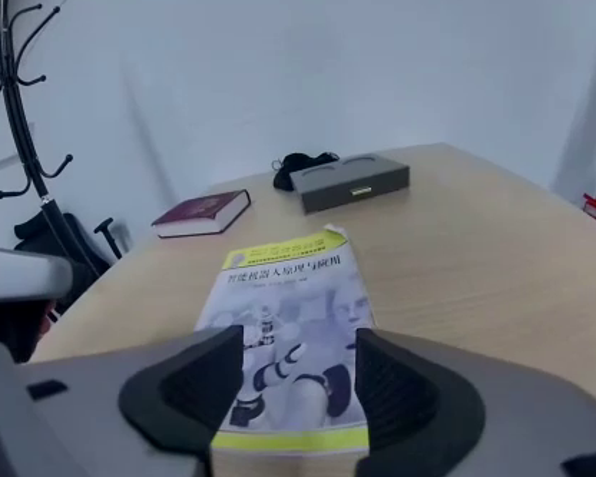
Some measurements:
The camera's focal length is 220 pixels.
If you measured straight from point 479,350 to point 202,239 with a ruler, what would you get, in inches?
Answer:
Around 19 inches.
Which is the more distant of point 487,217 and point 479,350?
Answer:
Point 487,217.
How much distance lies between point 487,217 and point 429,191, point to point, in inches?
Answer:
Around 5 inches.
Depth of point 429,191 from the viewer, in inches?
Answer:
Around 16 inches.
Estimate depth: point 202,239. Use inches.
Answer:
Around 18 inches.
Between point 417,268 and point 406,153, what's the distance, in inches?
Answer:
Around 23 inches.
